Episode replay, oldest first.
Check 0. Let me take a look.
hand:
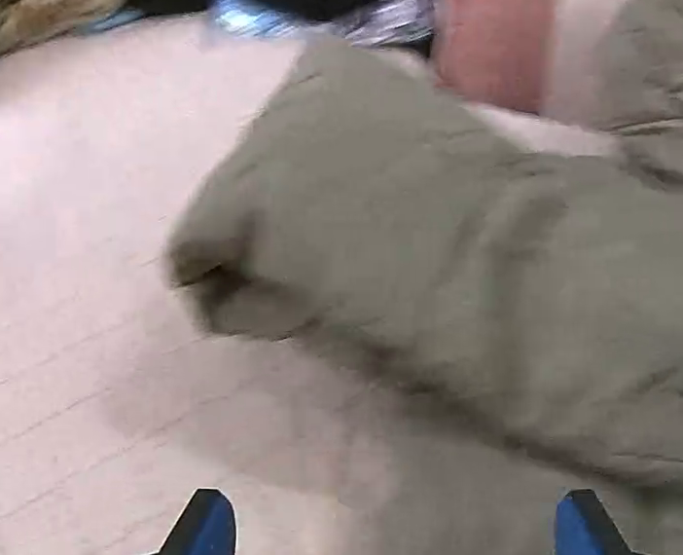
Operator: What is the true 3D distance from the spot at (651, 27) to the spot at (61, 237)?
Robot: roughly 427mm
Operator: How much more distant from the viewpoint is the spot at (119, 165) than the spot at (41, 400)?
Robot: 153mm, approximately.
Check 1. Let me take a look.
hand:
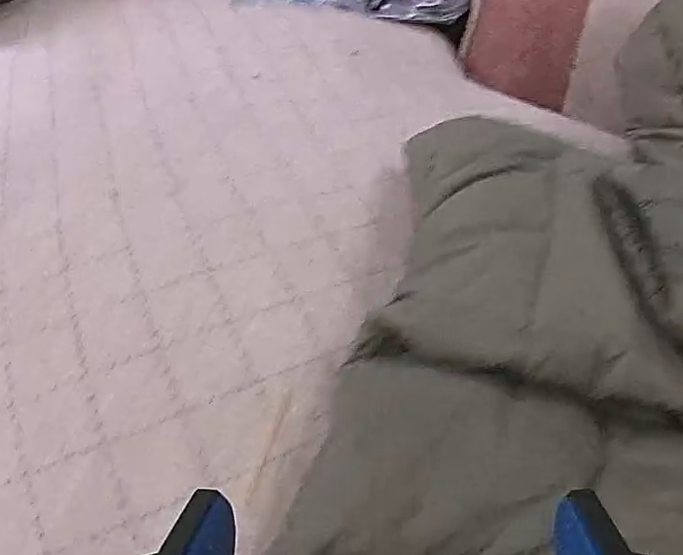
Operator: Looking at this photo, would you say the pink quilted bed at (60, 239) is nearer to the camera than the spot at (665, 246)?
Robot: no
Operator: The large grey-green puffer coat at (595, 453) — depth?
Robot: 204mm, roughly.
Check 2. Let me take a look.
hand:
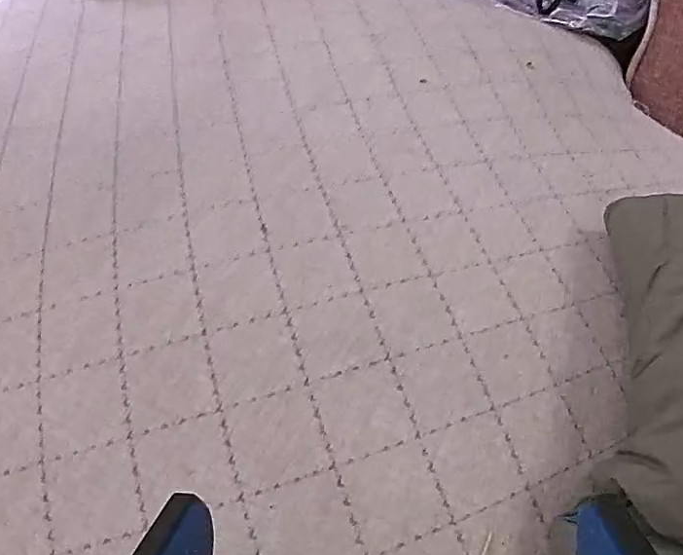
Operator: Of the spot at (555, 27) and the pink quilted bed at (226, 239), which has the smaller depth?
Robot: The pink quilted bed at (226, 239) is nearer.
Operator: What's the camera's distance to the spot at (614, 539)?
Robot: Roughly 87mm.
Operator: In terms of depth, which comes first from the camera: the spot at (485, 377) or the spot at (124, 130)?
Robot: That's the spot at (485, 377).
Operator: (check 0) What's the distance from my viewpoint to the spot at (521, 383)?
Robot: It's 195mm away.
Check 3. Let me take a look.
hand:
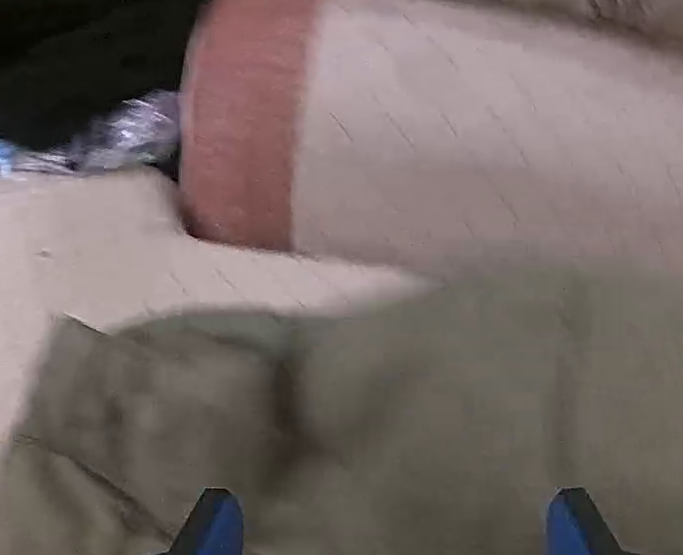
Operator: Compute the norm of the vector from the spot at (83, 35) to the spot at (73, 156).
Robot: I'd say 125mm.
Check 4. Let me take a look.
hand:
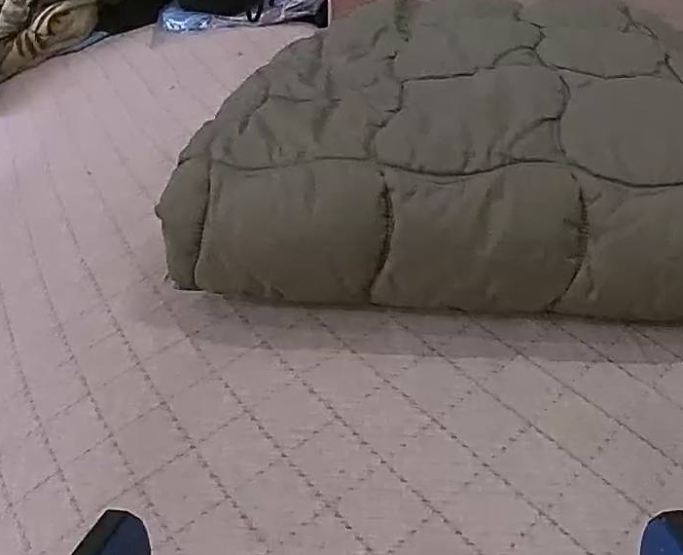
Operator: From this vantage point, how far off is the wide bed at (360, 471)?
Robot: The depth is 262mm.
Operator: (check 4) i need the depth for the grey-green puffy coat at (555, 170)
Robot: Its depth is about 281mm.
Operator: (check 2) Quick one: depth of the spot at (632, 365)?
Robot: I'd say 212mm.
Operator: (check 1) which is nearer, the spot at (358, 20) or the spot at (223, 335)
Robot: That's the spot at (223, 335).
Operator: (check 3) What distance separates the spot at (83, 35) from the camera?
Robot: That's 507mm.
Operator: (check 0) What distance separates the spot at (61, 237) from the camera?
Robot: About 330mm.
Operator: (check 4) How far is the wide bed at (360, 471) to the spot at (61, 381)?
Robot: The distance is about 187mm.
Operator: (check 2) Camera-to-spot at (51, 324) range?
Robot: The camera is 224mm from the spot at (51, 324).
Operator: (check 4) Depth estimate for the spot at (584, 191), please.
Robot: It's roughly 278mm from the lens.
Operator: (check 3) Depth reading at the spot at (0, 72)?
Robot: About 494mm from the camera.
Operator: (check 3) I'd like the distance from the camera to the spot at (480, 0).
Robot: Close to 466mm.
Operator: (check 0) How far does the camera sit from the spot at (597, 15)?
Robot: It's roughly 497mm from the lens.
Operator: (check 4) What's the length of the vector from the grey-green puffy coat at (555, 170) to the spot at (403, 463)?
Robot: About 161mm, straight-line.
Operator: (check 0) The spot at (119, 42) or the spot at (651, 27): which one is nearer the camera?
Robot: Pretty sure it's the spot at (651, 27).
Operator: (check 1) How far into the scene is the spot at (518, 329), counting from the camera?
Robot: Depth: 219mm.
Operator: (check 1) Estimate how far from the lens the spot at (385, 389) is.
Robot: 209mm.
